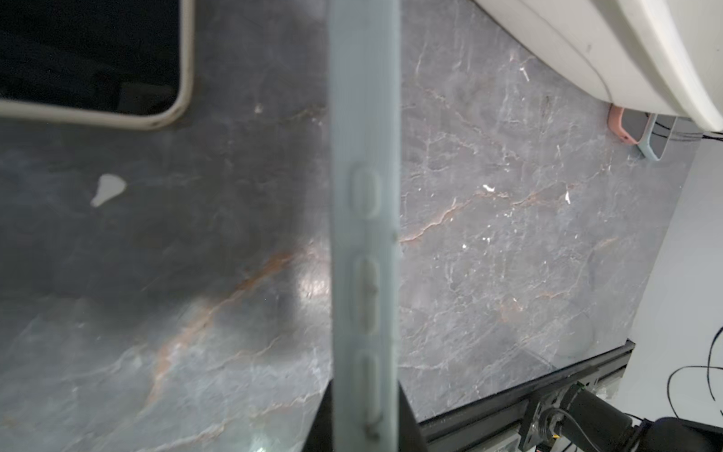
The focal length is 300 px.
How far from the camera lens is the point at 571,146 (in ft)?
0.850

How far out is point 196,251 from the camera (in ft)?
0.385

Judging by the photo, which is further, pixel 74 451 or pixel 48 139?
pixel 74 451

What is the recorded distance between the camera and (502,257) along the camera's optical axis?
0.243m

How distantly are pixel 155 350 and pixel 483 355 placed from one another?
0.796 feet

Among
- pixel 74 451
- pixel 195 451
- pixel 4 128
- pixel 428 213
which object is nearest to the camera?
pixel 4 128

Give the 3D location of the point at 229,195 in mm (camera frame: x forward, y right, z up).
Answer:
(118, -52, 11)

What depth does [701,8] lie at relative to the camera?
0.786 ft

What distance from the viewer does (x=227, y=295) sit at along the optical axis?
128mm

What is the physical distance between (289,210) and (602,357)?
56.4 cm

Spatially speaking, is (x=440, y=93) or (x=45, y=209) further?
(x=440, y=93)

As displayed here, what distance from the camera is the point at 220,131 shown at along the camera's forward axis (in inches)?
4.36

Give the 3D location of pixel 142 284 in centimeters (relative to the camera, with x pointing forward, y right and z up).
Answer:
(11.0, -7.9, -2.0)

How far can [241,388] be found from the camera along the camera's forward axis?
5.65 inches

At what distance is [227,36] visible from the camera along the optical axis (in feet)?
0.342

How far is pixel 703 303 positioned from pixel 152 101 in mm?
781

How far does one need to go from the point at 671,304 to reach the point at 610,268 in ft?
0.919

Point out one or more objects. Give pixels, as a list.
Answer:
- blue-grey phone (363,225)
